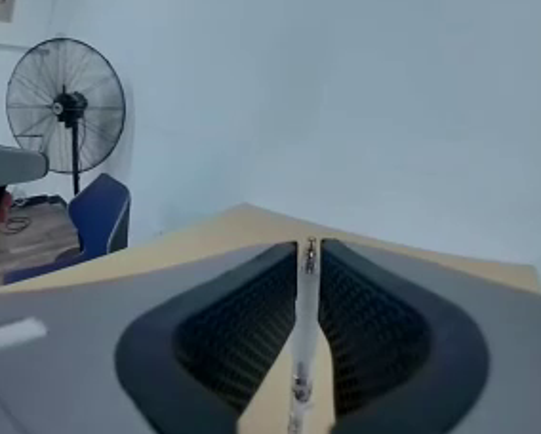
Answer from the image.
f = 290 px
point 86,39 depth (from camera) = 1.63 meters
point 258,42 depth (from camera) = 0.89 meters
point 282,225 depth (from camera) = 0.97 meters
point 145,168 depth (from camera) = 1.49 meters
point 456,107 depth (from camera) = 0.62 meters
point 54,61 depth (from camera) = 1.27 meters
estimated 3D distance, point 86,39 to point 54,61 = 0.54 meters
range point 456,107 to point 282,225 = 0.63 meters
